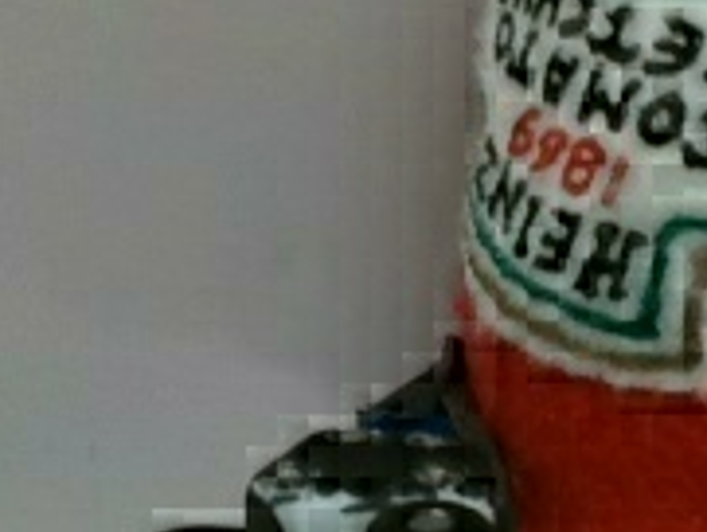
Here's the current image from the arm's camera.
[request] closest to cam between pixel column 458, row 64 and pixel column 681, row 502?
a. pixel column 458, row 64
b. pixel column 681, row 502
[reply] b
[request] Find the distance between pixel column 380, row 428 and the camera.
a. 0.06 m
b. 0.14 m
[reply] b
[request] dist pixel column 560, row 60 to pixel column 486, row 443?
a. 0.04 m
b. 0.08 m
c. 0.14 m
[reply] a
